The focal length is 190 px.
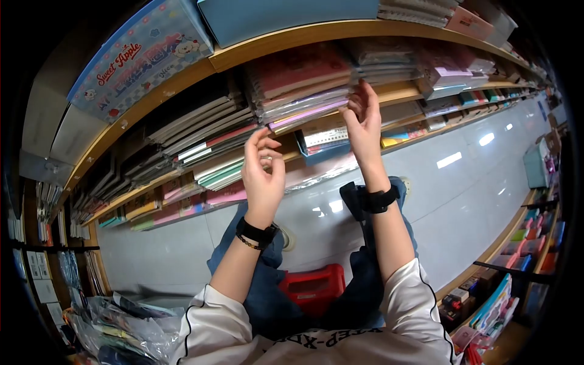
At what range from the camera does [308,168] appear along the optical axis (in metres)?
0.67

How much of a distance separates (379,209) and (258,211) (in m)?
0.19

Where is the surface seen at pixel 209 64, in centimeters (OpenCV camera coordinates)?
(-7.5, -11.1, 14.3)

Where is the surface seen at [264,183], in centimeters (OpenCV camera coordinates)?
(-3.3, 0.7, 26.3)

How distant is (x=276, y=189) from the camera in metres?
0.27

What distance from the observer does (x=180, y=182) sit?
45.5 centimetres

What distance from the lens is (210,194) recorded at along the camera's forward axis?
0.68 meters

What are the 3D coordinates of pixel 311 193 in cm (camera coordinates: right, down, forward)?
(10.1, 6.0, 80.3)

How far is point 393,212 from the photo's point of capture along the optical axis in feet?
0.86

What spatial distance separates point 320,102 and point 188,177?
0.38 m

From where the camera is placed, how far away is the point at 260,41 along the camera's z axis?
0.14 m

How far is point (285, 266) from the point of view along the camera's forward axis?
2.500 feet

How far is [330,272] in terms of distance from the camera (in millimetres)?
668

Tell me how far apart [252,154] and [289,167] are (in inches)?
15.12

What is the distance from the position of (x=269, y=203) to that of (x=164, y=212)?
69.7 centimetres

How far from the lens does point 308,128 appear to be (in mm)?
398
